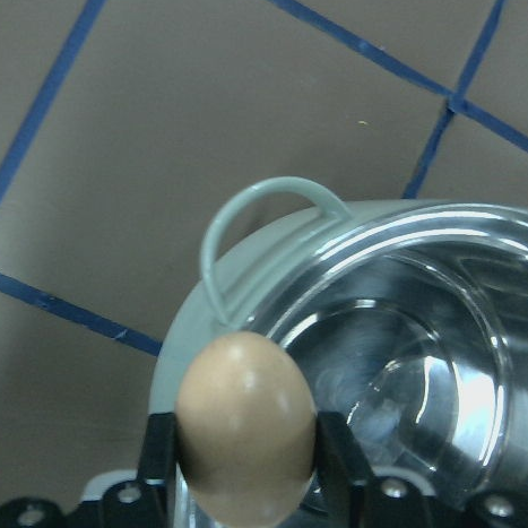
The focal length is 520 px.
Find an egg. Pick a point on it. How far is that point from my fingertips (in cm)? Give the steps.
Where the fingertips would meet: at (244, 446), depth ≈ 16.0 cm
Egg: at (247, 421), depth ≈ 14.3 cm
Forward = object depth − fingertip depth = 14.3 − 16.0 = -1.7 cm
Right of the fingertips ≈ -0.1 cm
Down from the fingertips ≈ -1.3 cm
Total distance = √(forward² + right² + down²) = √((-1.7)² + (-0.1)² + (-1.3)²) = 2.1 cm
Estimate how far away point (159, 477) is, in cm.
12.1
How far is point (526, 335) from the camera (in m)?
0.276
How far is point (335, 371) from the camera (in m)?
0.308
